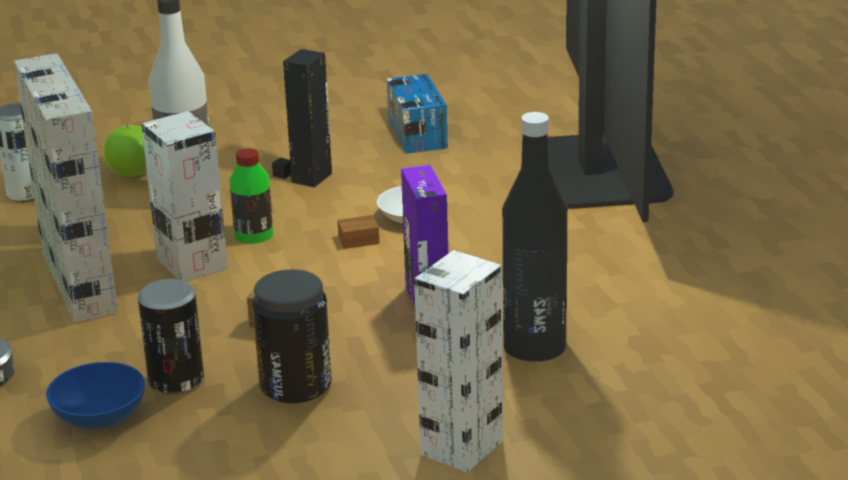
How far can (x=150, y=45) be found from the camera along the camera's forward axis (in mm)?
3023

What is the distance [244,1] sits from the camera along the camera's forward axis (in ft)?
10.49

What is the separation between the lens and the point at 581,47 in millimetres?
2463

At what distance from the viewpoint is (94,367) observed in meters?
2.06

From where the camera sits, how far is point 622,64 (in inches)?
91.01

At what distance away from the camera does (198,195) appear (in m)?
2.25

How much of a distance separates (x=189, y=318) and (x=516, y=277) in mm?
380

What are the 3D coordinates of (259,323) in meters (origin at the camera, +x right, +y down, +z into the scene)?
(-0.186, 0.094, 2.000)

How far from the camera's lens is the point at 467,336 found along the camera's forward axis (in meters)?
1.83

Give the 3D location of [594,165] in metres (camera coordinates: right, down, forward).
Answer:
(0.242, -0.106, 2.509)

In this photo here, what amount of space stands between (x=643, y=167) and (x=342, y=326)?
16.80 inches

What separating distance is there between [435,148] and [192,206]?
1.611 feet

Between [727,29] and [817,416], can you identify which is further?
[727,29]

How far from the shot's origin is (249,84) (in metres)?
2.86

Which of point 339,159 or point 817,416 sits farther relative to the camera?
point 339,159

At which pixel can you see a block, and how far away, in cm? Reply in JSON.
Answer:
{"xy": [281, 168], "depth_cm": 254.8}

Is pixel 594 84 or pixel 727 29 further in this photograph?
pixel 727 29

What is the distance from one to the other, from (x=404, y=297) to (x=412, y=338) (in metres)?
0.10
